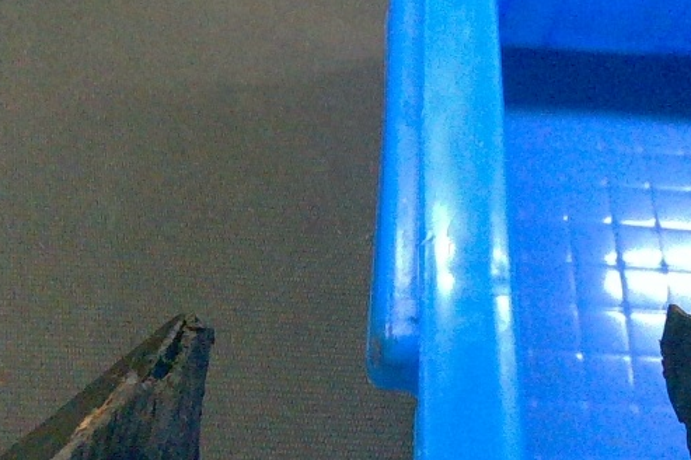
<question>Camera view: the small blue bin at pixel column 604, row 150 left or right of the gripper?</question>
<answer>Right</answer>
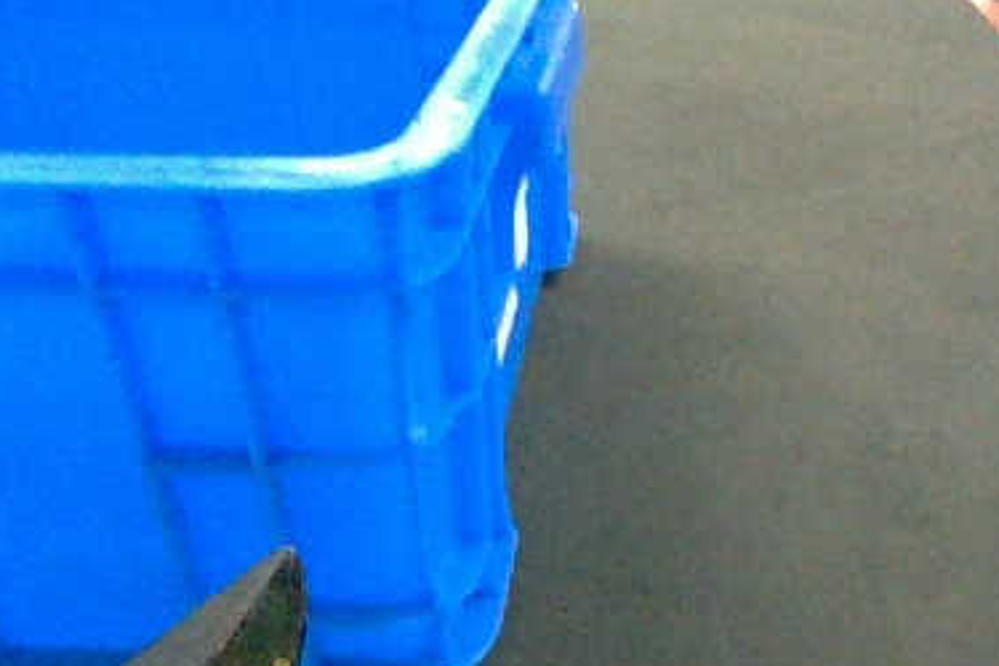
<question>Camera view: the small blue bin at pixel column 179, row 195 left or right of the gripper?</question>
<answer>Left</answer>
